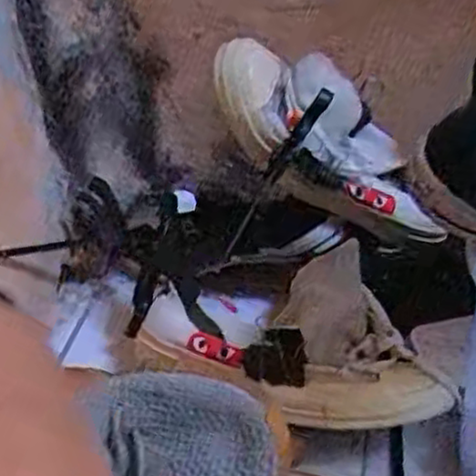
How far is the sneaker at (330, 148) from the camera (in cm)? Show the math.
Opposite edges: (238, 37), (387, 240)
True span across the view ~ 21.9 cm
Apparent span = sqrt((387 - 238)**2 + (240 - 37)**2) = 252 px
Focal length ~ 730 px
Distance from the camera = focal length * true span / apparent span = 730 * 21.9 / 252 = 63.4 cm
